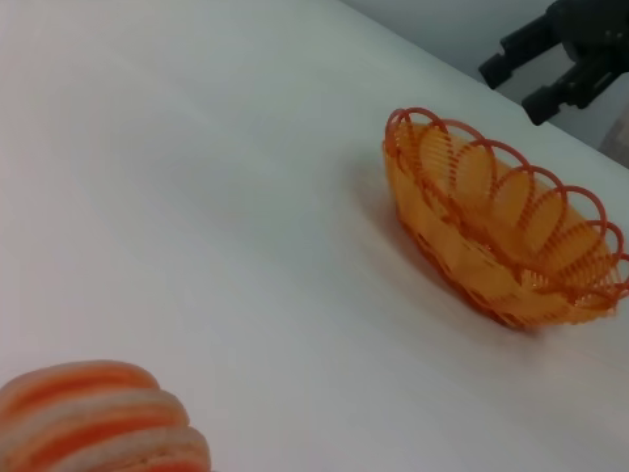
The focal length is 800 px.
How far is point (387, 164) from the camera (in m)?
0.46
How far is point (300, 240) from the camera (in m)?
0.41
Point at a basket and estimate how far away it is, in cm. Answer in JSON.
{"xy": [461, 215], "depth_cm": 41.8}
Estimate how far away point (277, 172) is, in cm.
46.5
